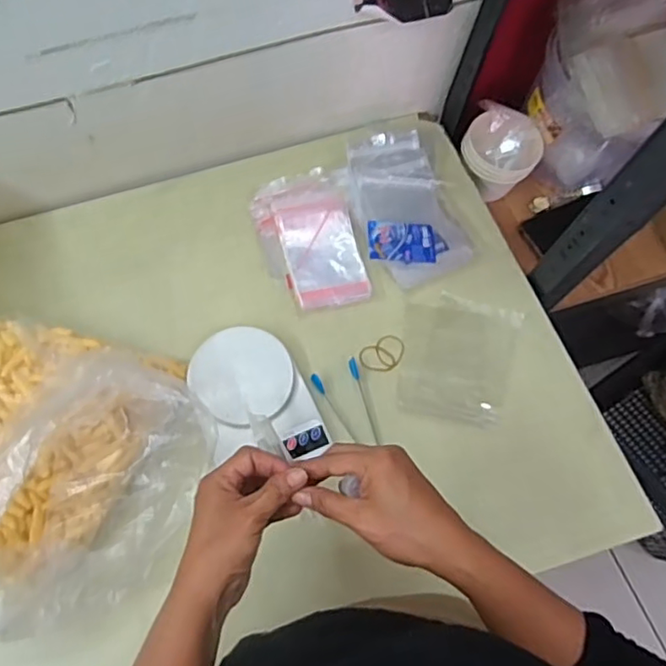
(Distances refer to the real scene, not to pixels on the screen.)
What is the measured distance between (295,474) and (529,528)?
0.32 meters

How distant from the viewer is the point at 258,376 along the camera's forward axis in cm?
68.6

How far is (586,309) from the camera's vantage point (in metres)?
1.56

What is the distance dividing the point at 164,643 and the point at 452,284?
53.9cm

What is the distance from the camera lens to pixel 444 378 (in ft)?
2.41

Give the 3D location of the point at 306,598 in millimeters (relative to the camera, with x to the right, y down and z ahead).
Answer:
(-32, 270, 627)

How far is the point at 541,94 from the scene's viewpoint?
2.793 ft

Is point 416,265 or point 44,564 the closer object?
point 44,564

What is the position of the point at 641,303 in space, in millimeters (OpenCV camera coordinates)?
(666, -71, 1411)

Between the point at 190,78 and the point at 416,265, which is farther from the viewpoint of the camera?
the point at 416,265

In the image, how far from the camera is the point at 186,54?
629 mm

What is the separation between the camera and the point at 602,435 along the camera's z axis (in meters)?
0.73

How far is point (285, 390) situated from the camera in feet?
2.26

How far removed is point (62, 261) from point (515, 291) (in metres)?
0.59

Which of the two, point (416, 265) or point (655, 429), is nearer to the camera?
point (416, 265)

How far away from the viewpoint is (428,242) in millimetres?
764

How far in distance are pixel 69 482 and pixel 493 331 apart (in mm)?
520

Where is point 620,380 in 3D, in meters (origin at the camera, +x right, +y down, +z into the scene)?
(0.707, 0.112, 1.615)

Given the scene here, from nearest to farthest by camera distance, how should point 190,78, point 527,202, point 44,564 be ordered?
1. point 44,564
2. point 190,78
3. point 527,202

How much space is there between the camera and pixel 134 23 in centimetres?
56.4

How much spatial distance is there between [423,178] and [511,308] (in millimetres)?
203

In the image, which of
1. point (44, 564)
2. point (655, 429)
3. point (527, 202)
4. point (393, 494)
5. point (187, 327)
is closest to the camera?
point (393, 494)

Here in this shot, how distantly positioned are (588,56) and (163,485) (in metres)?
0.70
